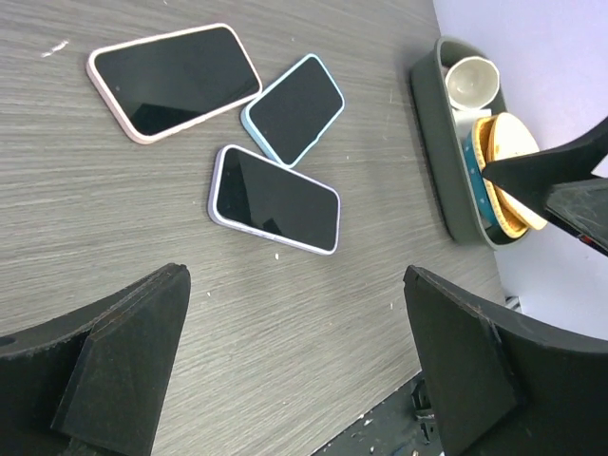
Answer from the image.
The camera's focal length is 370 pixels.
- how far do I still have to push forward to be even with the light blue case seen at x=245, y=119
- roughly 228 millimeters
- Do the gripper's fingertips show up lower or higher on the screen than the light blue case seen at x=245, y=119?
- lower
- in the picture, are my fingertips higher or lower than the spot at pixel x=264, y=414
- higher
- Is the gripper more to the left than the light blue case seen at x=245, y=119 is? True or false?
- false
